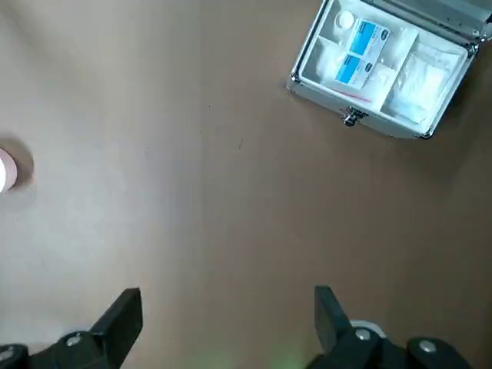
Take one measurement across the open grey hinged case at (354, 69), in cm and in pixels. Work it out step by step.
Actual size ≈ 27.8 cm
Edges: (292, 69), (467, 69)
Size in the image = 467 - 292 = 175 px
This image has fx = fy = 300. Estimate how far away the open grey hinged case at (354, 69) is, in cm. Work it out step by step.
Depth = focal length · actual size / size in the image = 300 · 27.8 / 175 = 47.7 cm
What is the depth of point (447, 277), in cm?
63.7
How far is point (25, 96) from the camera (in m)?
0.616
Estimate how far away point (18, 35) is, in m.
0.595
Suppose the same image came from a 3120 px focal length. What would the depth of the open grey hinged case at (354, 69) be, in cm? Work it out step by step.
Depth = focal length · actual size / size in the image = 3120 · 27.8 / 175 = 495.6 cm
